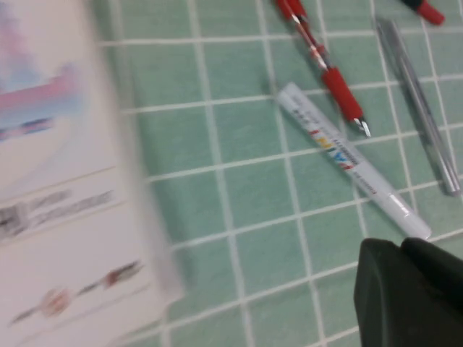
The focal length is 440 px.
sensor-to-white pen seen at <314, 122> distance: 10 in
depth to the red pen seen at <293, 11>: 10 in
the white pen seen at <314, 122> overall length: 5 in
